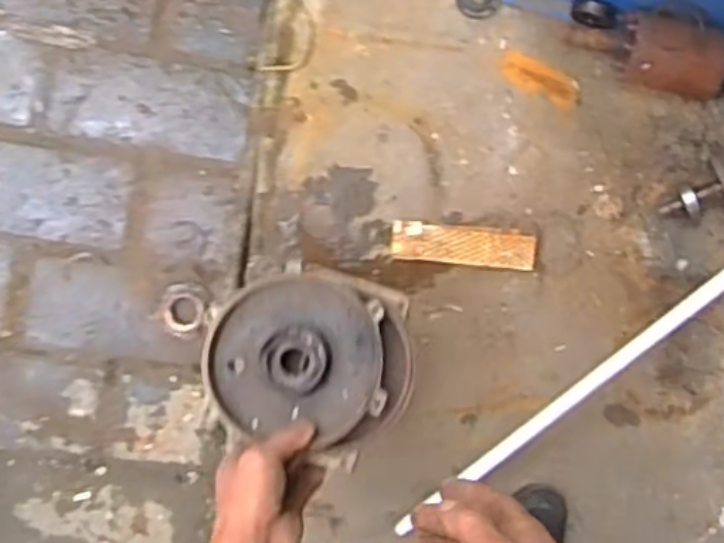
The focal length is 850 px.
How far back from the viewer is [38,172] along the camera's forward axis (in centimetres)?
105.7

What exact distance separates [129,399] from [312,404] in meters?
0.414

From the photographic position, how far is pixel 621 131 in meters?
0.916

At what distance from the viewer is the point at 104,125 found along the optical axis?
104.8 cm

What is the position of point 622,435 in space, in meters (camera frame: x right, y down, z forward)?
(0.304, 0.192, 0.960)

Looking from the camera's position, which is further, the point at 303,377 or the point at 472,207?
the point at 472,207

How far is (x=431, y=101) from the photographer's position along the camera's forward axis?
921mm

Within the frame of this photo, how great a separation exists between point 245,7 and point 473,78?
1.005 ft

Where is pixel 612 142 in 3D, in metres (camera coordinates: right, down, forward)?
(0.282, -0.145, 0.921)

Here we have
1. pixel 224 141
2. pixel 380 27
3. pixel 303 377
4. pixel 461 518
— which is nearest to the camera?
pixel 461 518

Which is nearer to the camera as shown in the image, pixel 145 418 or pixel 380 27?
pixel 380 27

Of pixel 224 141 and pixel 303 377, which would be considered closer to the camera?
pixel 303 377

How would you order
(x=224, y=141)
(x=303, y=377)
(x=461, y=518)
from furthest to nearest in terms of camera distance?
(x=224, y=141)
(x=303, y=377)
(x=461, y=518)

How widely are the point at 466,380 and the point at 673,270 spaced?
271mm

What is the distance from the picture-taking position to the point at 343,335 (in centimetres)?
75.8

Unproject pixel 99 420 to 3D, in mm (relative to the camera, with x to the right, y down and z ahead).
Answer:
(-315, 181, 1090)

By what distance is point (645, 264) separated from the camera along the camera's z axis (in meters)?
0.941

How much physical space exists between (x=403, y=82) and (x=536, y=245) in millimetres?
233

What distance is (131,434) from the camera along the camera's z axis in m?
1.093

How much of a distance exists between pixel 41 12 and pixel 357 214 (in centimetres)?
45.1

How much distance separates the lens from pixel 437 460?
38.30 inches

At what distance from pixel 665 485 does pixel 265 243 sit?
544mm

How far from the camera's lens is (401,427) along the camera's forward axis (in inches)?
38.05
